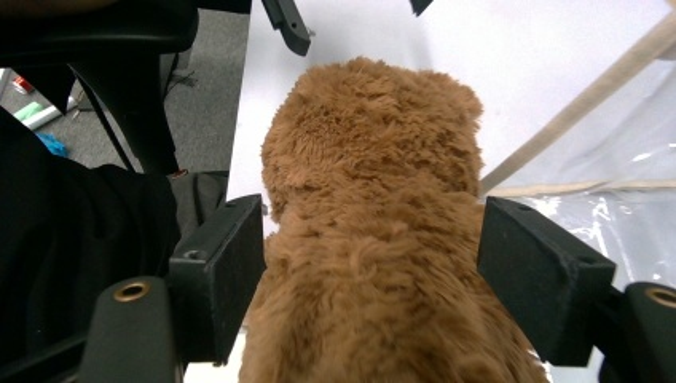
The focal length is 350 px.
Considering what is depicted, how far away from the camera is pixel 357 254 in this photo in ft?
0.416

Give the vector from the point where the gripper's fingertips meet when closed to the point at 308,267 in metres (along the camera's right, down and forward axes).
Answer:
(-0.020, 0.019, 0.016)

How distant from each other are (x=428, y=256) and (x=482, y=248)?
0.030 meters

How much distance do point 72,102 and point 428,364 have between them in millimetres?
1548

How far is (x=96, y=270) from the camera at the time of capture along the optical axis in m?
0.294

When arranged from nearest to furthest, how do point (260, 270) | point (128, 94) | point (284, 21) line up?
point (260, 270) < point (284, 21) < point (128, 94)

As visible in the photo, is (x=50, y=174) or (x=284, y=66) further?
(x=284, y=66)

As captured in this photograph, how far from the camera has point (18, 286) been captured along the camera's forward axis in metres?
0.245

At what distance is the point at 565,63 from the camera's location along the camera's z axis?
1.198ft

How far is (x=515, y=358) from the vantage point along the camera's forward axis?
4.66 inches

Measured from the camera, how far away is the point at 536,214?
0.087m

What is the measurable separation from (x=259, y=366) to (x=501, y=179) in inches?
8.23

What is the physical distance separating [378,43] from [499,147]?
0.174m

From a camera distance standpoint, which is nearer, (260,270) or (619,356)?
(619,356)

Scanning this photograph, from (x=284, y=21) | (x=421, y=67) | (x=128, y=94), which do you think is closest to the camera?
(x=284, y=21)

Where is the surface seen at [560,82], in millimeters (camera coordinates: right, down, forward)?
(229, -113, 351)

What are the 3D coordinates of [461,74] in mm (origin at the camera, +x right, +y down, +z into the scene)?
(129, -123, 358)

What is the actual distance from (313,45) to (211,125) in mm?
946

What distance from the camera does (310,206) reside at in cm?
15.7

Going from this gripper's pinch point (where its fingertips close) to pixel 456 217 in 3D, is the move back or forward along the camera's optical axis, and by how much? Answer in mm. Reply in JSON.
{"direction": "forward", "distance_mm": 39}

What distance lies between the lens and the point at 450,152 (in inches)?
7.09

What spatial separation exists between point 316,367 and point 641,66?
186 millimetres

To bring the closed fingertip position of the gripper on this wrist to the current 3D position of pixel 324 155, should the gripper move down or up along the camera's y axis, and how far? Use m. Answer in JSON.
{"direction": "up", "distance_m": 0.026}

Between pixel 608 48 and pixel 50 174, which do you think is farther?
pixel 608 48

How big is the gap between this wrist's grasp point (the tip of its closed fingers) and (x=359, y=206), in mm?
34

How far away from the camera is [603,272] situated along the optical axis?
65mm

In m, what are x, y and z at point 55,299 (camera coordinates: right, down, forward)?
(-0.215, 0.081, 0.261)
